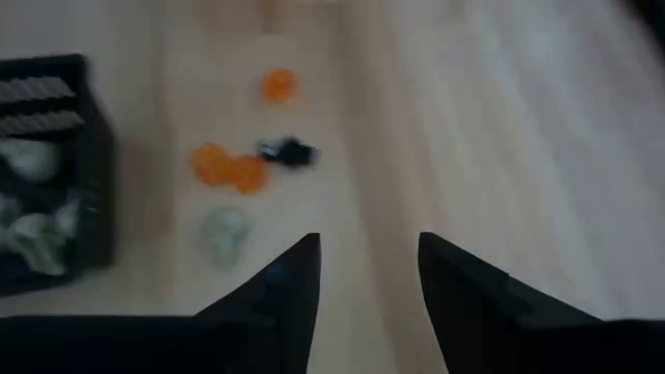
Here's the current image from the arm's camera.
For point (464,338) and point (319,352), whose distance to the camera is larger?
Point (319,352)
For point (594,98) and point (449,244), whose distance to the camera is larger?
Point (594,98)
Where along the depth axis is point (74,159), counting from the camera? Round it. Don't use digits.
Twenty centimetres
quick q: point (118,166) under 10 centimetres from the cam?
Nope
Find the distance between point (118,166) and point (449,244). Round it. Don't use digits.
Twenty centimetres
